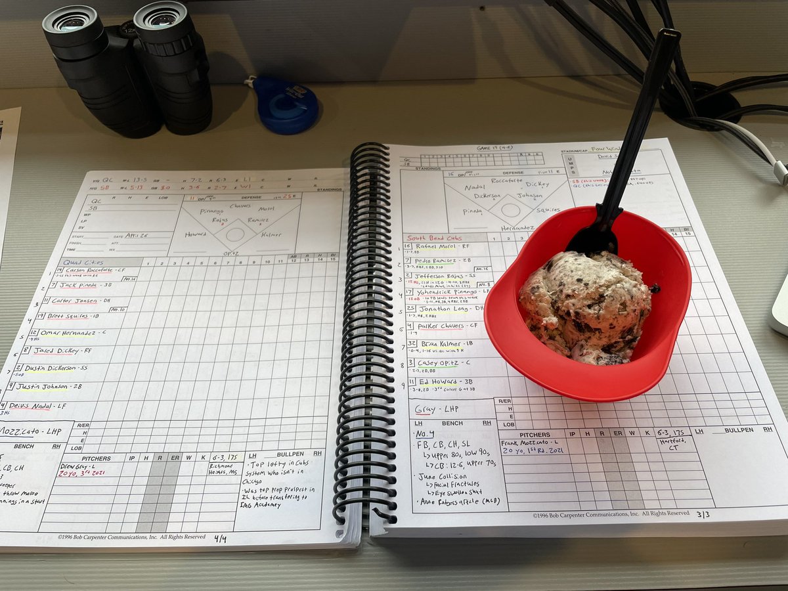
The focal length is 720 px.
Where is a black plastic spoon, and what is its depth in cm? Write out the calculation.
Location: (628, 150)
Edge pixels: (590, 253), (672, 30)
Size in pixels = √((672 - 590)² + (253 - 30)²) = 238 px
True size ≈ 13.3 cm
Distance = focal length × true size / size in pixels = 720 × 13.3 / 238 = 40.2 cm
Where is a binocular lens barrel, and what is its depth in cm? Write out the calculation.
Location: (75, 32)
Edge pixels: (42, 23), (108, 41)
Size in pixels = √((108 - 42)² + (41 - 23)²) = 68 px
True size ≈ 4.8 cm
Distance = focal length × true size / size in pixels = 720 × 4.8 / 68 = 50.8 cm
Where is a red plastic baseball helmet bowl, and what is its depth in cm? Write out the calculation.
Location: (655, 327)
Edge pixels: (499, 352), (688, 267)
Size in pixels = √((688 - 499)² + (352 - 267)²) = 207 px
True size ≈ 12.2 cm
Distance = focal length × true size / size in pixels = 720 × 12.2 / 207 = 42.4 cm
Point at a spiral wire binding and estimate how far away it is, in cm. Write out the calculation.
Location: (368, 343)
Edge pixels: (343, 523), (371, 142)
Size in pixels = √((371 - 343)² + (523 - 142)²) = 382 px
True size ≈ 24.6 cm
Distance = focal length × true size / size in pixels = 720 × 24.6 / 382 = 46.4 cm
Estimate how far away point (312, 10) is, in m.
0.580
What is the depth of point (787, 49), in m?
0.607
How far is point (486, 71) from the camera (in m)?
0.629
